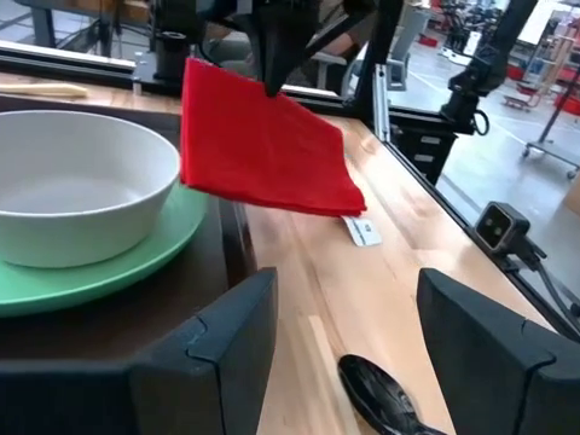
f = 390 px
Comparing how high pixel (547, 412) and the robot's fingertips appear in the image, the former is lower.
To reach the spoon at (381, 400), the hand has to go right.
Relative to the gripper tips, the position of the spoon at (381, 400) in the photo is lower.
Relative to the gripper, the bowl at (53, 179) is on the left.
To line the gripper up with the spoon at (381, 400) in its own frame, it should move 2.9 centimetres to the right and 13.5 centimetres down.
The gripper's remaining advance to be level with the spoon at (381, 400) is 9.6 centimetres.
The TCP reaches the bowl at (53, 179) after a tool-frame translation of 25.8 centimetres to the left, 3.1 centimetres down and 25.6 centimetres forward.
